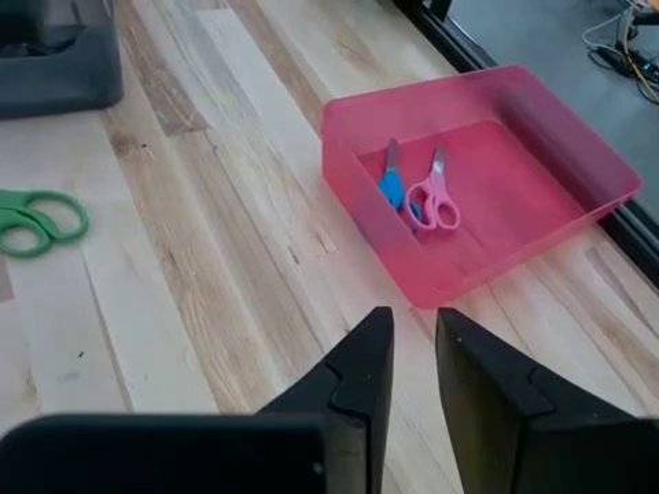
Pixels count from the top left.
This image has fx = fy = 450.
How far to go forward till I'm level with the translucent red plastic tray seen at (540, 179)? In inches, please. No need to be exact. 15
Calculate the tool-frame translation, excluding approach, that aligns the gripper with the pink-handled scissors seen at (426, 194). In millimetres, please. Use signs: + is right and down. [+38, +43]
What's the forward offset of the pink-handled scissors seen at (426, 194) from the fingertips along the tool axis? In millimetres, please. 314
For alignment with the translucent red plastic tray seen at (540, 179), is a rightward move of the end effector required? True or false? True.
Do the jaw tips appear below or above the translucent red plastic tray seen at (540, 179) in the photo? Below.
